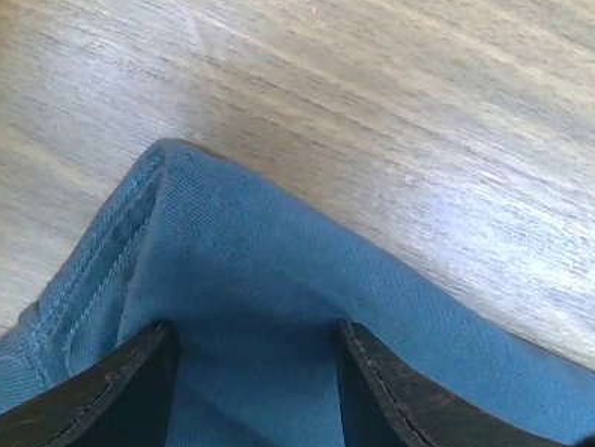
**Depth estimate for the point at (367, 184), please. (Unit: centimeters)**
About 14.8 cm.

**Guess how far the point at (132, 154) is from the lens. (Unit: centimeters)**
It's about 14.3 cm away.

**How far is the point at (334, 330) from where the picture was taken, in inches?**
Its depth is about 5.8 in.

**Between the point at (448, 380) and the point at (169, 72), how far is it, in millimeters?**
It's about 105 mm.

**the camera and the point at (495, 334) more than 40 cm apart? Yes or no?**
No

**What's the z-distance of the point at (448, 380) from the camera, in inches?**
It's roughly 6.1 in from the lens.

